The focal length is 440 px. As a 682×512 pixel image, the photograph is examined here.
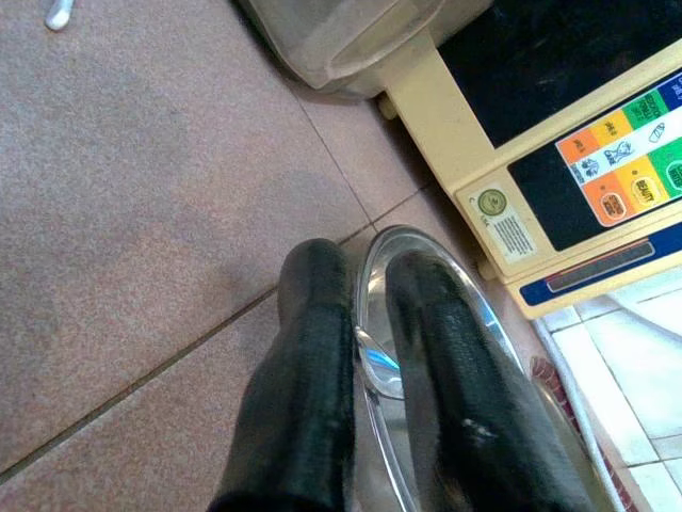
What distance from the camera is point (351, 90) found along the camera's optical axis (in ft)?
0.819

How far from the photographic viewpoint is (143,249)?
0.396 feet

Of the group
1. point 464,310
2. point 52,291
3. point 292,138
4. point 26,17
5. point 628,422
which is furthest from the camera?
point 628,422

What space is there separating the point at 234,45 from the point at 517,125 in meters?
0.182

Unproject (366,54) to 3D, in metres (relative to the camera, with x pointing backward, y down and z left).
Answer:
(-0.220, -0.104, -0.011)

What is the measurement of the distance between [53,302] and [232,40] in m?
0.160

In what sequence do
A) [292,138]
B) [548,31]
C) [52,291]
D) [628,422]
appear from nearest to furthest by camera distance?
[52,291] < [292,138] < [548,31] < [628,422]

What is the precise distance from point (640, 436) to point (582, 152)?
406mm

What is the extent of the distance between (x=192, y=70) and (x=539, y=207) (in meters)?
0.232

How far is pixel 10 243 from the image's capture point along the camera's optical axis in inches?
3.76

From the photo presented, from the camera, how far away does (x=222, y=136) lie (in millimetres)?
169

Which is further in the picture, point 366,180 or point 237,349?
point 366,180

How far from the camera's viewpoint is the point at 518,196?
0.292m

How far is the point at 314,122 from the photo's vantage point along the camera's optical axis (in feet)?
0.782

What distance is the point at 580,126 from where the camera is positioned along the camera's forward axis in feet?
0.868

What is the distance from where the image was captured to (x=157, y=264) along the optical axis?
0.122 m

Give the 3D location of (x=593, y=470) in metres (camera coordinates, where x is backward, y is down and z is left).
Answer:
(-0.427, 0.217, -0.251)

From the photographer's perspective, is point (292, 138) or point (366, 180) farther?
point (366, 180)

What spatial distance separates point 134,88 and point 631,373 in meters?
0.546

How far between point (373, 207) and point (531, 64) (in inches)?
5.31

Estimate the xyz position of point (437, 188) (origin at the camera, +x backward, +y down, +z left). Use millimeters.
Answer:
(-357, -57, -78)

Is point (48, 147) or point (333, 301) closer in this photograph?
point (333, 301)

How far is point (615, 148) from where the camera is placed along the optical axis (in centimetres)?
26.2
